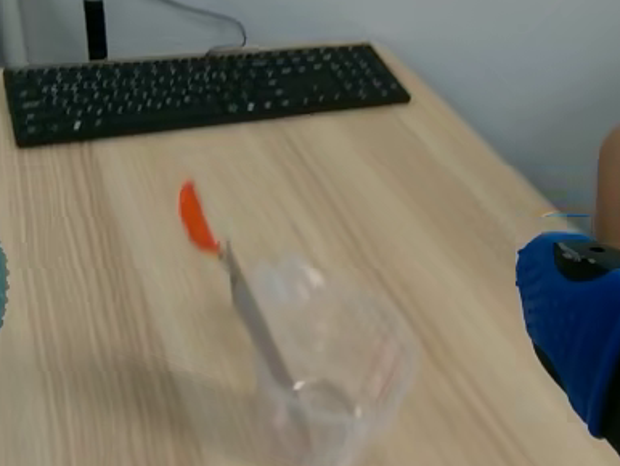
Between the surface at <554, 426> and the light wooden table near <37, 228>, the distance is 41 cm.
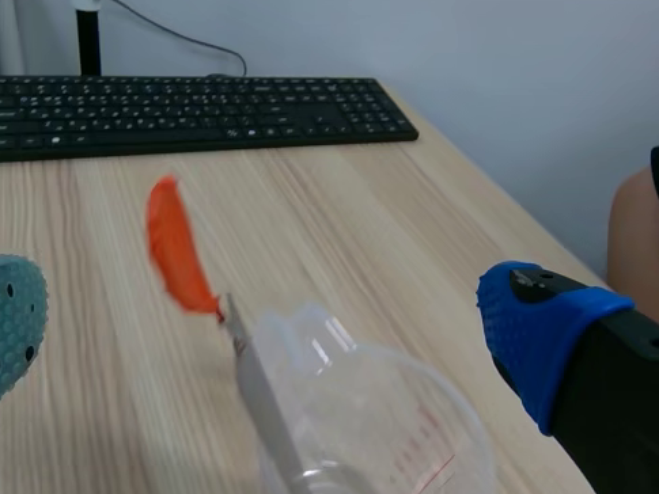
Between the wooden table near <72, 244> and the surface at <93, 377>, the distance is 11 cm.
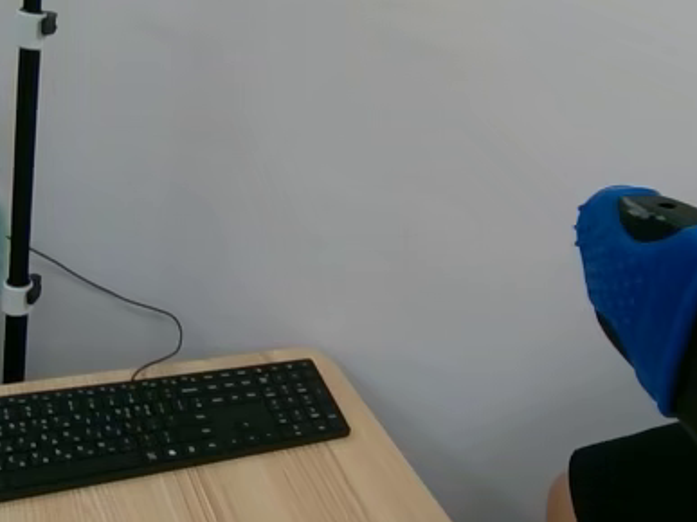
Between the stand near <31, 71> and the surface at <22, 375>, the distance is 33 cm.
